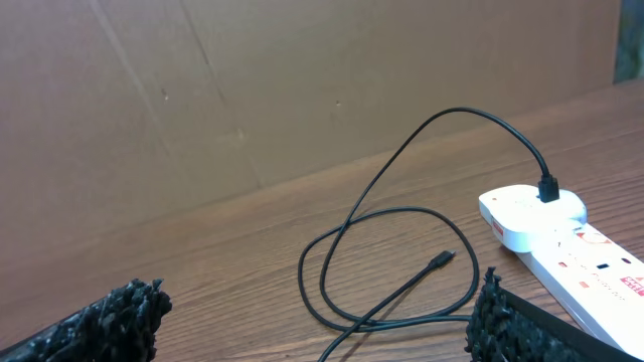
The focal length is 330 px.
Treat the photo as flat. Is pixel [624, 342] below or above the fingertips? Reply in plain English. Pixel [624, 342] appears below the fingertips in the photo.
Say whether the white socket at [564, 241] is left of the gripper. nope
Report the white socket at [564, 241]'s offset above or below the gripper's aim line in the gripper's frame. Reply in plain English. The gripper should go 9.3 centimeters down.
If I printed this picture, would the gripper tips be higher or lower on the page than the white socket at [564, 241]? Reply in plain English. The gripper tips are lower in the picture.
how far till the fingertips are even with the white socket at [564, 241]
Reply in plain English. Approx. 16.0 centimeters.
